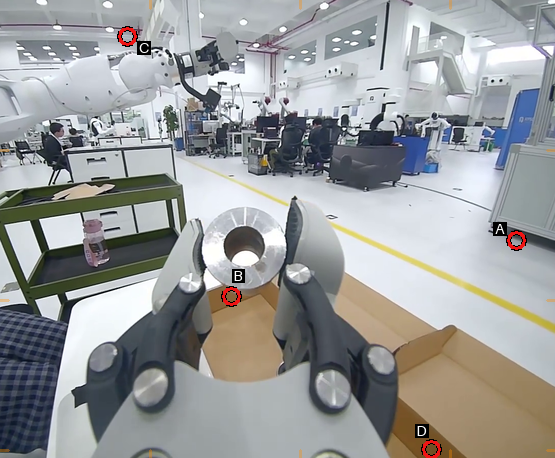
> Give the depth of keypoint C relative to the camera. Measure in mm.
5815 millimeters
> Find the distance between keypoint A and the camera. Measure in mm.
2096 millimeters
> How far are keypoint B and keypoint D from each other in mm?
423 millimeters
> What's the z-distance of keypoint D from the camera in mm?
304 millimeters
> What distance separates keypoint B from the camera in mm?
570 millimeters
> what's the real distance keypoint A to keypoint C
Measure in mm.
8902 millimeters
